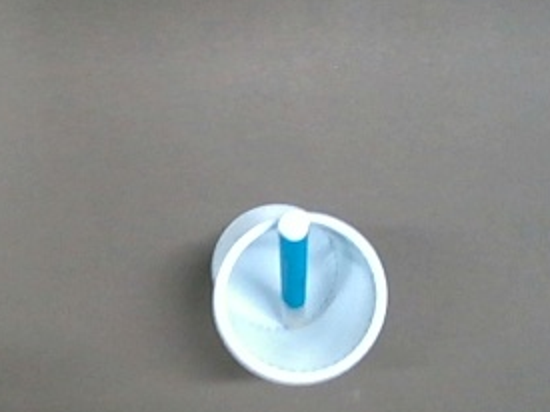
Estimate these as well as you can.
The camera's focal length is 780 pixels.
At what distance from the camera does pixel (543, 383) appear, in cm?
around 54.0 cm
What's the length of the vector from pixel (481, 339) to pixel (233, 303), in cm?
around 16.7 cm
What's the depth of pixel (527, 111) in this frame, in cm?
around 52.3 cm
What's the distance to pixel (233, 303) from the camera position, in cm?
around 49.2 cm
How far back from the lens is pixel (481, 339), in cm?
around 53.0 cm
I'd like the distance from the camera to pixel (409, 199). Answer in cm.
around 51.5 cm
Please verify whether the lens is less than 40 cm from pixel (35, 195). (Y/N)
N
